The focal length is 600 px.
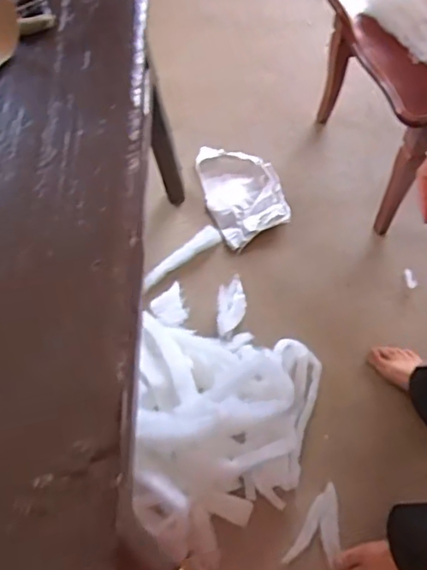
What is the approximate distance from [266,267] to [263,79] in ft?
1.904

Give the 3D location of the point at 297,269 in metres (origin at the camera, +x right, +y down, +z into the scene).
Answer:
(0.200, -0.039, 1.415)

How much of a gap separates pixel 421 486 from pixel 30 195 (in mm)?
908

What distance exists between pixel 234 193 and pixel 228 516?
28.73 inches

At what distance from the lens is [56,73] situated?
2.519 feet

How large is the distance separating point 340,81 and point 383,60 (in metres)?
0.317

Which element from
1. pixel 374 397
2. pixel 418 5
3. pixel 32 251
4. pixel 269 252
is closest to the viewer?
pixel 32 251

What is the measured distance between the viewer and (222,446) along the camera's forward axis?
1.081 meters

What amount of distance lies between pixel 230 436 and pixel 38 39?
71.6 centimetres

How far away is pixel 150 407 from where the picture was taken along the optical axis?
1087 millimetres

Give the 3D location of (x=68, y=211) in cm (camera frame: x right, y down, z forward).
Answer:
(-16.2, -8.3, 67.2)

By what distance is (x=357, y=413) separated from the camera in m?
1.232

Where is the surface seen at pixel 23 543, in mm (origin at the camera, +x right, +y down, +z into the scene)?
(-153, 206, 528)

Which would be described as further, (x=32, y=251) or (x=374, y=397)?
(x=374, y=397)

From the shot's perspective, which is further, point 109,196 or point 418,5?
point 418,5

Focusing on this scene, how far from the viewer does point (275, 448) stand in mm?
1096

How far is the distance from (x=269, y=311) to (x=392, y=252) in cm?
33.3

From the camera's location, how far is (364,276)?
1396 millimetres

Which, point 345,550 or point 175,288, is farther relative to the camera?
point 175,288

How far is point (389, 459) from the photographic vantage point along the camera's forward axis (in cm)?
119.3

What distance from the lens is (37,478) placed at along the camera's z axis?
54.8 centimetres

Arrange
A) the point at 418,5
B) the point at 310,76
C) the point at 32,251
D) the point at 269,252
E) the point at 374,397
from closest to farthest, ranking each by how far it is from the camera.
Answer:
the point at 32,251 → the point at 418,5 → the point at 374,397 → the point at 269,252 → the point at 310,76

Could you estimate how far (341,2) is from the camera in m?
1.159
